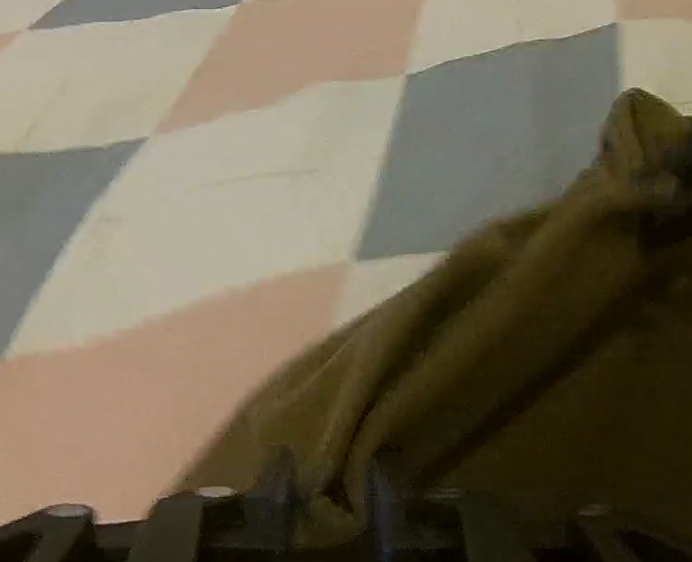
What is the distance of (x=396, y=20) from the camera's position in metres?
0.364

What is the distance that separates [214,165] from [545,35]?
19.6 centimetres

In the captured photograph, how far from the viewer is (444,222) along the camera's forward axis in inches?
10.22

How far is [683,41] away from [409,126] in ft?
0.631

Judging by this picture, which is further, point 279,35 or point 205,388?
point 279,35

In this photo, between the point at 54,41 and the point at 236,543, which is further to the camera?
the point at 54,41

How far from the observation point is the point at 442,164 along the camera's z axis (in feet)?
0.929

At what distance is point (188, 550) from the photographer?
84mm

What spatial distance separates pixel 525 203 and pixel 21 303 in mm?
201

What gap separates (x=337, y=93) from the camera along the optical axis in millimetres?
319

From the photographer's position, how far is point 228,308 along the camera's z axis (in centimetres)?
23.1

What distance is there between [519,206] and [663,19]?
0.201m

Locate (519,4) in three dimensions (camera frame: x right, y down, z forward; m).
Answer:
(0.100, -0.160, 0.363)

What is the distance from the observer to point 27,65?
0.340 m

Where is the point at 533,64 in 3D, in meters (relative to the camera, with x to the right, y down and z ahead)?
(0.097, -0.112, 0.332)

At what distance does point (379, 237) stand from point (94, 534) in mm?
179

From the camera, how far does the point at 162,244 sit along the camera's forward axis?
0.252 m

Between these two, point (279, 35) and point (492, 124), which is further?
point (279, 35)

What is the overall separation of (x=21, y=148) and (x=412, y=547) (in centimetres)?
27.4

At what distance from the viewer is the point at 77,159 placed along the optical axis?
0.943 ft

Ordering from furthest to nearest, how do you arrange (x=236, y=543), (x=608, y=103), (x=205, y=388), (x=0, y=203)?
(x=608, y=103) → (x=0, y=203) → (x=205, y=388) → (x=236, y=543)

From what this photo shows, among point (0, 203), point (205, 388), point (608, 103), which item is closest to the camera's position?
point (205, 388)

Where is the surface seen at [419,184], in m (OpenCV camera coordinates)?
(0.030, -0.039, 0.274)
